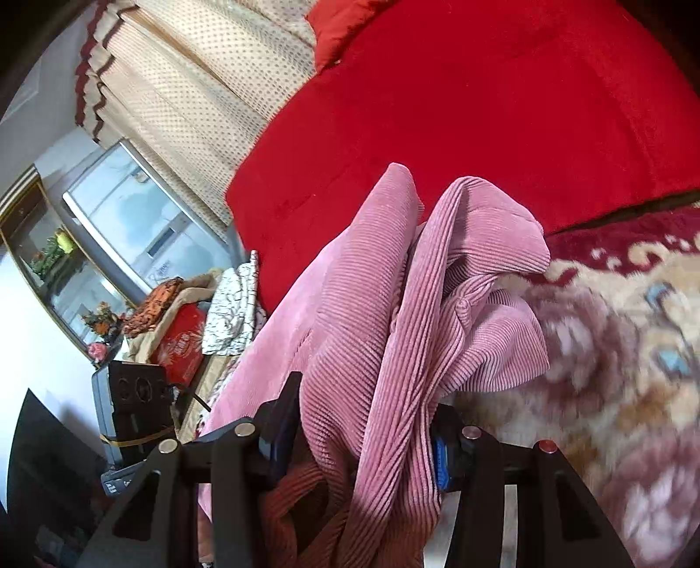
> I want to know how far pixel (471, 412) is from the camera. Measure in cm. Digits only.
19.4
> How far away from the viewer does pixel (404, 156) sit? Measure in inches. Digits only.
15.9
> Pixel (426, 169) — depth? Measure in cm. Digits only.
38.5
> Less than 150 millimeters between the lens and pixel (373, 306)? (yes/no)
yes
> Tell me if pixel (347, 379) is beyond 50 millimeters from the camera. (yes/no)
yes
